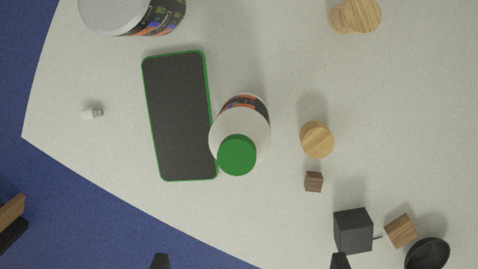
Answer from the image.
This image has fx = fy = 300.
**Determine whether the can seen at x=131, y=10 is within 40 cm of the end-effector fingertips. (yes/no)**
Yes

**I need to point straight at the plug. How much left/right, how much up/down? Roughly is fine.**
20 cm left, 1 cm up

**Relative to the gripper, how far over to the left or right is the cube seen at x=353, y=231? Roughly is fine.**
13 cm right

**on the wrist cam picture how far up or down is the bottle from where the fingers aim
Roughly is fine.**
2 cm up

